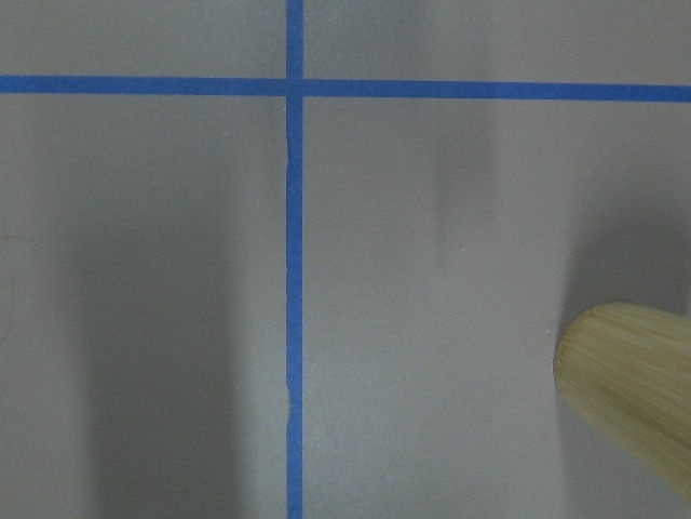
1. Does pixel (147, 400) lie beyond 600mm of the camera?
No
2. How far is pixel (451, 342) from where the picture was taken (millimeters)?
313
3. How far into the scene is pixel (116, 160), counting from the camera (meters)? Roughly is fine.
0.30
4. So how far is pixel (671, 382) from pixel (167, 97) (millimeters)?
297
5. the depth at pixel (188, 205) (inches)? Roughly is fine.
12
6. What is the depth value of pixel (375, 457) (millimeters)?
317
